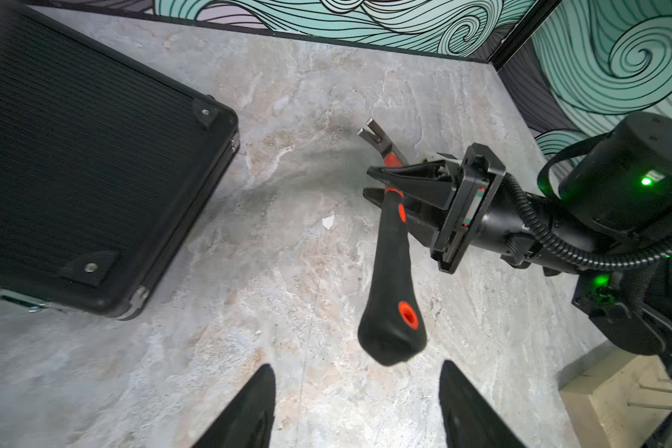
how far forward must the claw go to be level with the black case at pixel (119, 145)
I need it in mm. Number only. 171
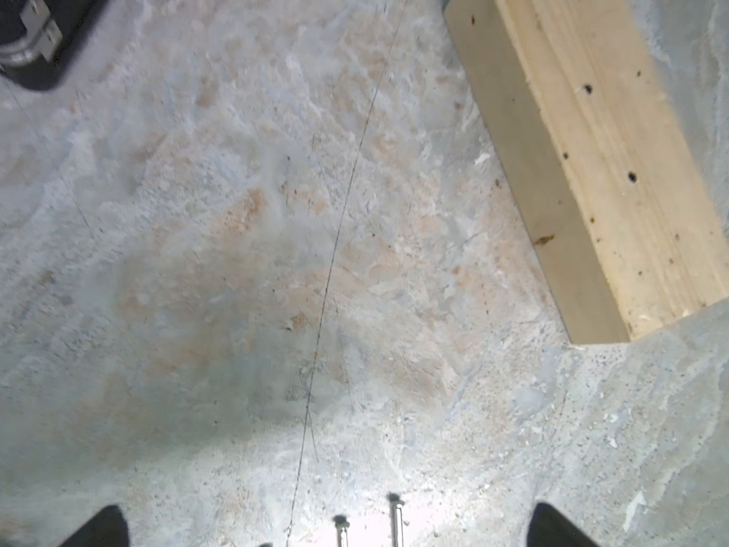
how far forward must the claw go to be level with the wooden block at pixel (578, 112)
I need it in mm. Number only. 153
